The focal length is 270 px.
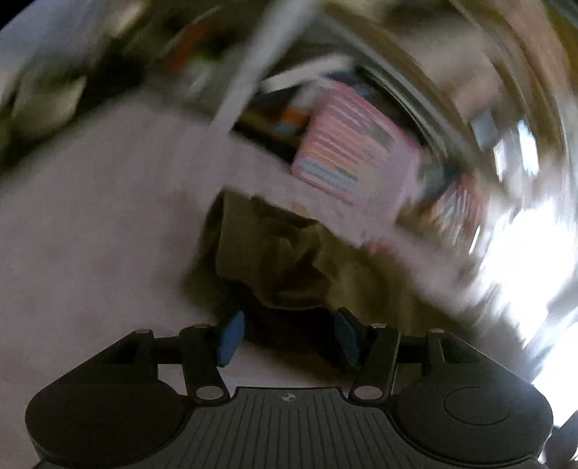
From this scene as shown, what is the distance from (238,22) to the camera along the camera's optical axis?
0.467 meters

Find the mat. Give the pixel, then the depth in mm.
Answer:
(90, 235), 182 mm

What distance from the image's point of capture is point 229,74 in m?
0.441

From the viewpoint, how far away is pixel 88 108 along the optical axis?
0.839 ft

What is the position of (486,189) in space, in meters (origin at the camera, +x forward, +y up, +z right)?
(0.692, 0.192, 0.633)

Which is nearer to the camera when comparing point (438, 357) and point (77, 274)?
point (438, 357)

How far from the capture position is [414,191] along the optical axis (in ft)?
2.178

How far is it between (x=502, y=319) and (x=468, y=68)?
633mm

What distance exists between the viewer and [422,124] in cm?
51.0

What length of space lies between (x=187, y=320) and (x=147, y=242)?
8.0 cm

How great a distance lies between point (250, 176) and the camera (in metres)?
0.400

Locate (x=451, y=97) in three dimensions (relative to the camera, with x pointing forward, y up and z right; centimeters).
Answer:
(43.6, 32.5, 34.5)

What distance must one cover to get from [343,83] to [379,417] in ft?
1.802

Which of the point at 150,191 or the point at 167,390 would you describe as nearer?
the point at 167,390

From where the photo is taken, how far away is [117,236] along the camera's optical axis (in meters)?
0.200

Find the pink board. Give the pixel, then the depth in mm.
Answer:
(347, 148), 512 mm

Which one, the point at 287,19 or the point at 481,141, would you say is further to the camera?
the point at 481,141

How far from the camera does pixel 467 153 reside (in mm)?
641

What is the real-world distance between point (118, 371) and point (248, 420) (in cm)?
4.1
